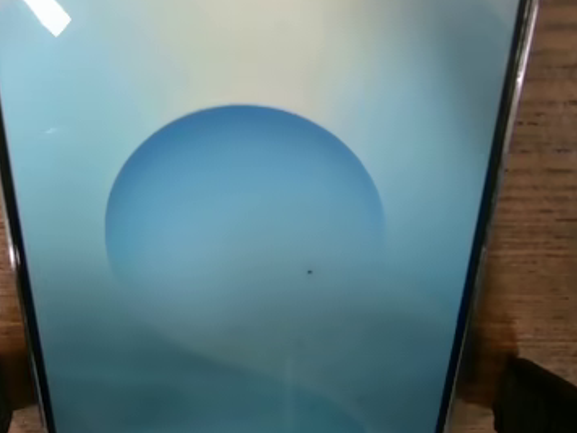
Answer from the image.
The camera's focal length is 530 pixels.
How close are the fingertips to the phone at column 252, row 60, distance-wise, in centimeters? 5.8
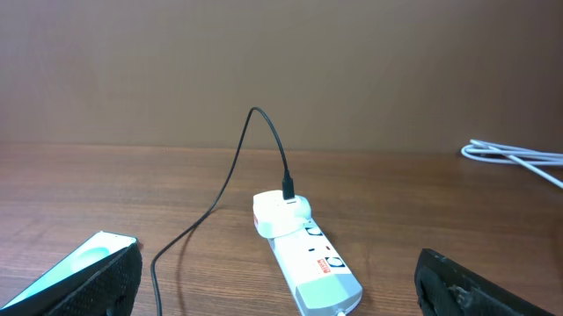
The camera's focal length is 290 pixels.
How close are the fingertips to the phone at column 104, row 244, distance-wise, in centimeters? 35.7
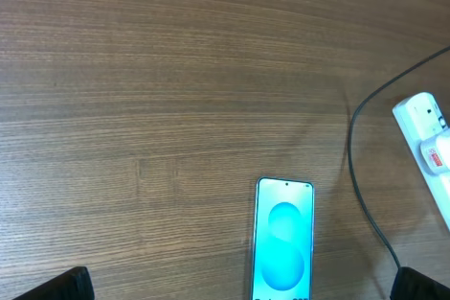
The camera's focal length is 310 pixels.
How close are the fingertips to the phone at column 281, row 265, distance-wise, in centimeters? 25.4
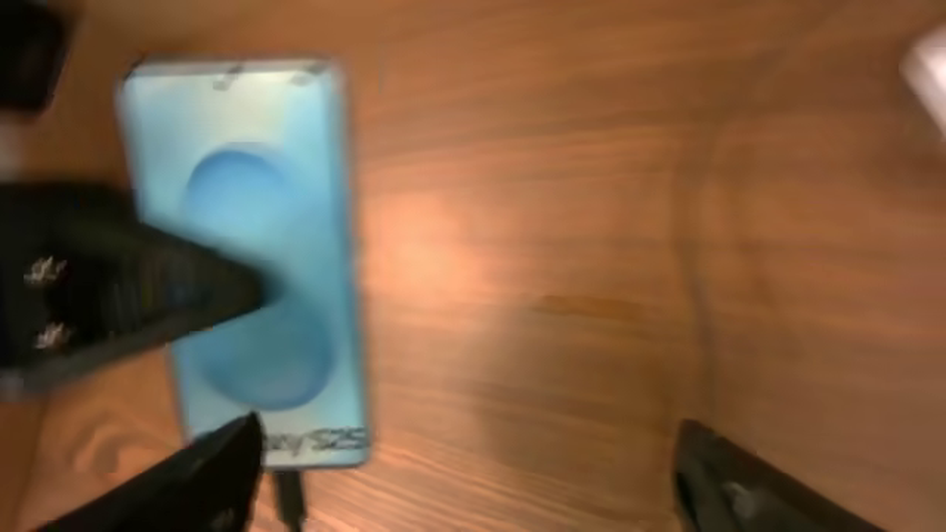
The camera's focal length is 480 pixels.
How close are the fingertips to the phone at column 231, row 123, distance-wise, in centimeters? 12.3
